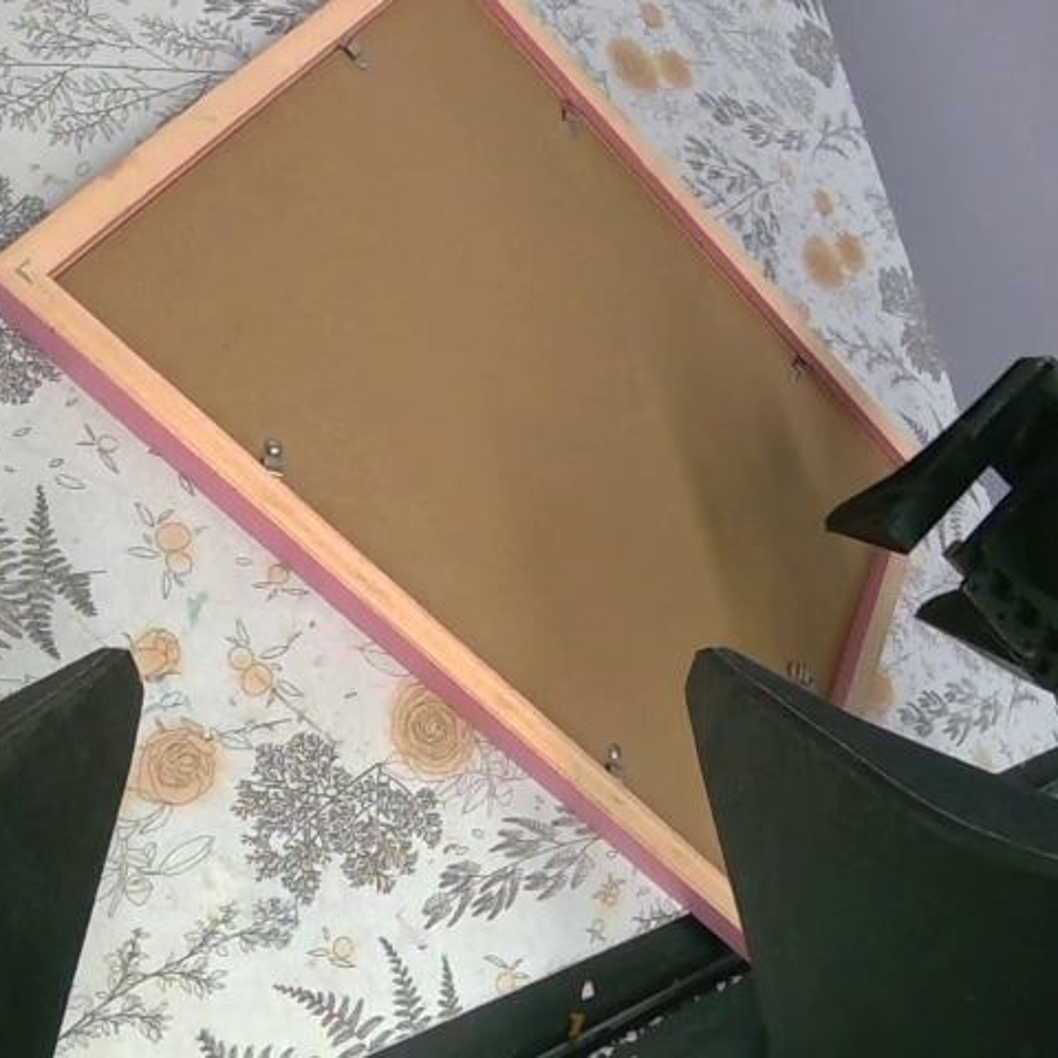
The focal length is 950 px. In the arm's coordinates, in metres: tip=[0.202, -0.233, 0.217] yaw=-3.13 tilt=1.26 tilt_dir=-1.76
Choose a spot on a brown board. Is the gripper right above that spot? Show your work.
Brown board: at (411, 281)
Where the gripper would land: (100, 763)
Offset right in the picture ≈ 0.112 m
Offset up in the picture ≈ 0.221 m
Picture right, in the arm's axes = (cos(yaw), sin(yaw)) = (cos(-3.13), sin(-3.13)) = (-1.000, -0.012)
Picture up, in the arm's axes = (-sin(yaw), cos(yaw)) = (0.012, -1.000)
Move = offset right × picture right + offset up × picture up = 0.112 × (-1.000, -0.012) + 0.221 × (0.012, -1.000) = (-0.109, -0.222) m
Goal = tip + move = (0.202, -0.233) + (-0.109, -0.222) = (0.093, -0.455) m
Distance to move = √((-0.109)² + (-0.222)²) = 0.247 m
Lined up (within 0.02 m)? 0.247 ≥ 0.02, so no
